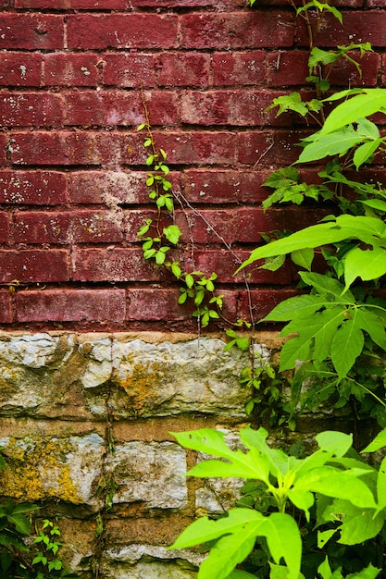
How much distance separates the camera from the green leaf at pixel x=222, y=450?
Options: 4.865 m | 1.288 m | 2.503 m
1.288 m
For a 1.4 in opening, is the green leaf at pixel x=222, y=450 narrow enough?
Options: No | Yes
No
